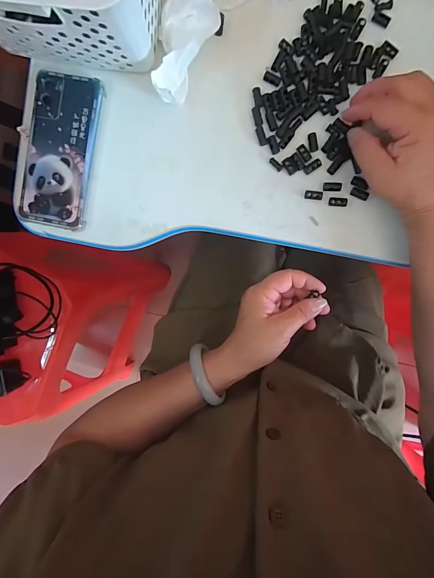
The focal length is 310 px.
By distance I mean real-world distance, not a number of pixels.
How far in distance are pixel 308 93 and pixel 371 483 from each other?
371 millimetres

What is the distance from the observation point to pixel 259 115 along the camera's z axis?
1.092 feet

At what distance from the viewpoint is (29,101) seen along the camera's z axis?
351 millimetres

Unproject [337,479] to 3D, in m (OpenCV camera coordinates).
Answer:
(0.098, 0.156, 0.252)

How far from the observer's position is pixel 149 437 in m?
0.323

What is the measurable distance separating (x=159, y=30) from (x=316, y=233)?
0.271 metres

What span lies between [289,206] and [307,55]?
156 mm

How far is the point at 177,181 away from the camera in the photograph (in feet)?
1.154

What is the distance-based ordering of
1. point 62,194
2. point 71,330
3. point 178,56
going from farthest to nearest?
point 71,330 → point 62,194 → point 178,56

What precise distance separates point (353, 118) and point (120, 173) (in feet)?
0.812

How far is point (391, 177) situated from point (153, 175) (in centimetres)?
24.3

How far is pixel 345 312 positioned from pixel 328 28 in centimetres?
32.9

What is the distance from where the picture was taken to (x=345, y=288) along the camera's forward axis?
432mm

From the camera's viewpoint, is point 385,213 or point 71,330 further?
point 71,330

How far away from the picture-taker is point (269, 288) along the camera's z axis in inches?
12.24

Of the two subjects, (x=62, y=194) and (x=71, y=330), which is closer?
(x=62, y=194)

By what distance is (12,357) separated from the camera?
1.945 ft

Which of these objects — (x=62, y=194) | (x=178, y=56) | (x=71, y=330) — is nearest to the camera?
(x=178, y=56)

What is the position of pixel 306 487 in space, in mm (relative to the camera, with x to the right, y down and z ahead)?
(71, 158, 247)

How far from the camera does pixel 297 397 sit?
34.9 centimetres

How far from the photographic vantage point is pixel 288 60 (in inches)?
12.83

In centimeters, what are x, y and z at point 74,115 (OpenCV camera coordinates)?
(-15.6, -19.1, 34.1)
